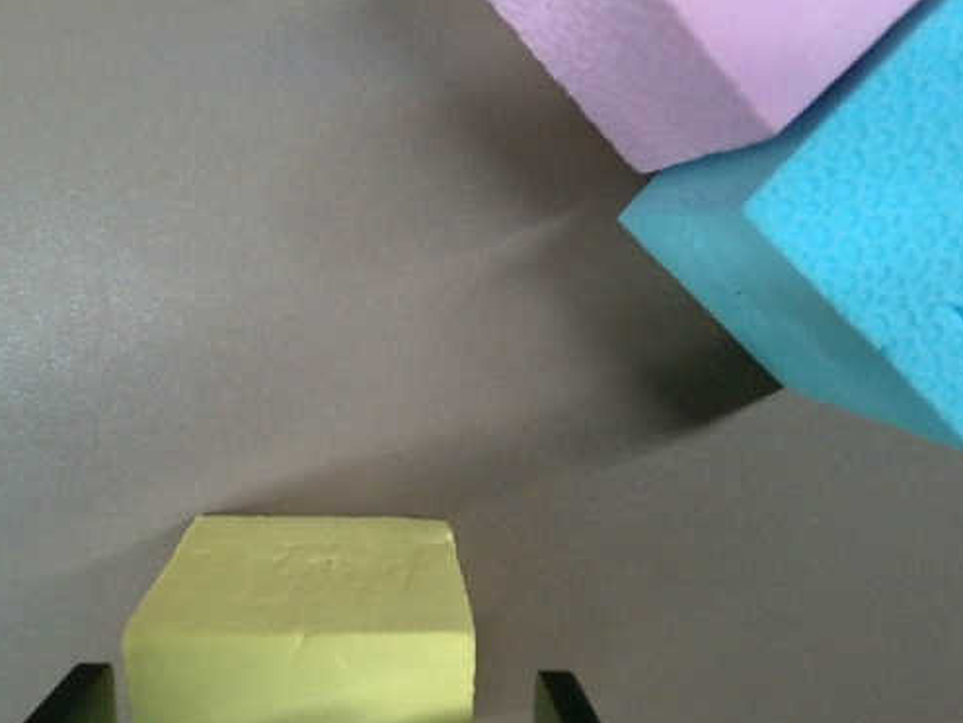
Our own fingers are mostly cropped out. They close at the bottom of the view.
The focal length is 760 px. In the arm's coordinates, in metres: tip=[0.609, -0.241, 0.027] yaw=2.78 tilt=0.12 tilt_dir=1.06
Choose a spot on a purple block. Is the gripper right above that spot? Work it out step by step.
Purple block: pixel (689, 53)
Spot straight below the gripper: (325, 713)
Offset right in the image ~ 0.061 m
Offset up in the image ~ 0.126 m
Image right, in the arm's axes = (cos(yaw), sin(yaw)) = (cos(2.78), sin(2.78)) = (-0.935, 0.354)
Image up, in the arm's axes = (-sin(yaw), cos(yaw)) = (-0.354, -0.935)
Move = offset right * image right + offset up * image up = 0.061 * (-0.935, 0.354) + 0.126 * (-0.354, -0.935) = (-0.102, -0.096) m
New position = tip + move = (0.609, -0.241) + (-0.102, -0.096) = (0.507, -0.337) m
Distance to move = sqrt((-0.102)**2 + (-0.096)**2) = 0.140 m
Lined up (within 0.02 m)? 0.140 >= 0.02, so no
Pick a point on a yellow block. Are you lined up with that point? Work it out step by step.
Yellow block: pixel (299, 647)
Spot straight below the gripper: (325, 713)
Offset right in the image ~ -0.001 m
Offset up in the image ~ 0.030 m
Image right, in the arm's axes = (cos(yaw), sin(yaw)) = (cos(2.78), sin(2.78)) = (-0.935, 0.354)
Image up, in the arm's axes = (-sin(yaw), cos(yaw)) = (-0.354, -0.935)
Move = offset right * image right + offset up * image up = -0.001 * (-0.935, 0.354) + 0.030 * (-0.354, -0.935) = (-0.010, -0.028) m
New position = tip + move = (0.609, -0.241) + (-0.010, -0.028) = (0.599, -0.269) m
Distance to move = sqrt((-0.010)**2 + (-0.028)**2) = 0.030 m
Lined up (within 0.02 m)? 0.030 >= 0.02, so no
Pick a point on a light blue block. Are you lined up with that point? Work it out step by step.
Light blue block: pixel (831, 242)
Spot straight below the gripper: (325, 713)
Offset right in the image ~ 0.081 m
Offset up in the image ~ 0.097 m
Image right, in the arm's axes = (cos(yaw), sin(yaw)) = (cos(2.78), sin(2.78)) = (-0.935, 0.354)
Image up, in the arm's axes = (-sin(yaw), cos(yaw)) = (-0.354, -0.935)
Move = offset right * image right + offset up * image up = 0.081 * (-0.935, 0.354) + 0.097 * (-0.354, -0.935) = (-0.110, -0.062) m
New position = tip + move = (0.609, -0.241) + (-0.110, -0.062) = (0.499, -0.303) m
Distance to move = sqrt((-0.110)**2 + (-0.062)**2) = 0.126 m
Lined up (within 0.02 m)? 0.126 >= 0.02, so no
